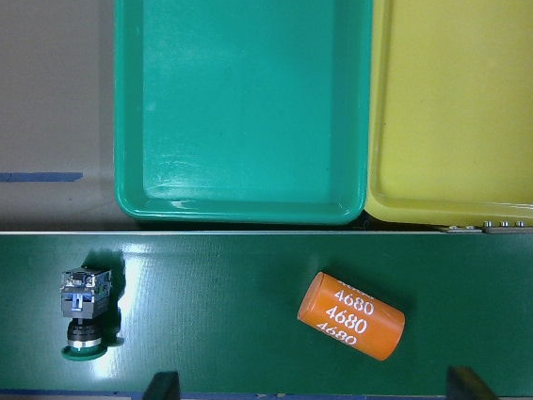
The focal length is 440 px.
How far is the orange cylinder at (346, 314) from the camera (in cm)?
36.7
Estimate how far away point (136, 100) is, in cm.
44.7
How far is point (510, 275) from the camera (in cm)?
38.8
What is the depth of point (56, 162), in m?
0.466
